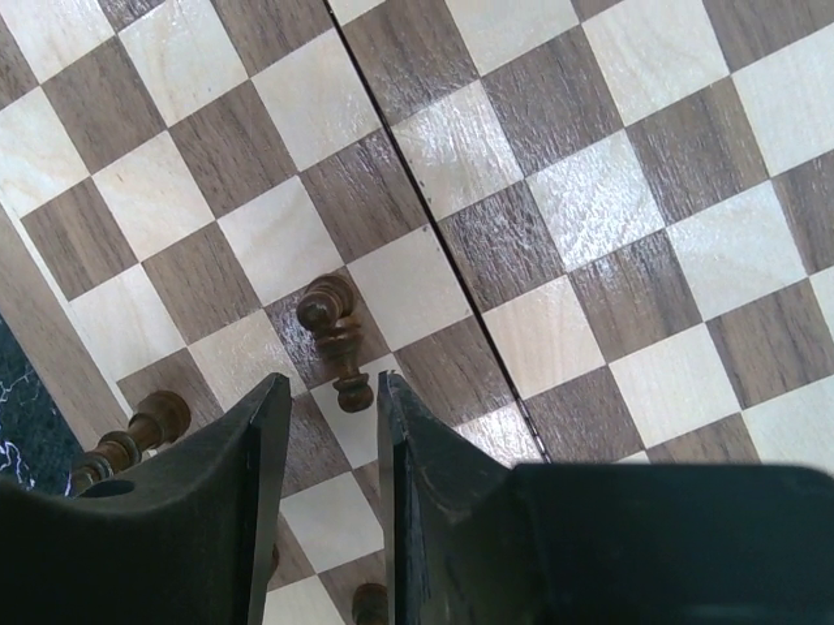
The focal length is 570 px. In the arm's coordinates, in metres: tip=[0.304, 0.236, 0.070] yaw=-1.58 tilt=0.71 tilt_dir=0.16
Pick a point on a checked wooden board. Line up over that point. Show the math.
Checked wooden board: at (594, 179)
Going straight down, the gripper lands at: (344, 360)
Gap right in the picture ≈ 0.071 m
Gap up in the picture ≈ 0.055 m
Picture right, in the arm's axes = (cos(yaw), sin(yaw)) = (cos(-1.58), sin(-1.58)) = (-0.009, -1.000)
Picture up, in the arm's axes = (-sin(yaw), cos(yaw)) = (1.000, -0.009)
Move = gap right × picture right + gap up × picture up = 0.071 × (-0.009, -1.000) + 0.055 × (1.000, -0.009) = (0.054, -0.071) m
Goal = tip + move = (0.304, 0.236) + (0.054, -0.071) = (0.358, 0.165) m
Distance to move = √(0.054² + (-0.071)²) = 0.089 m
Lined up before moving (within 0.02 m)? 0.089 ≥ 0.02, so no
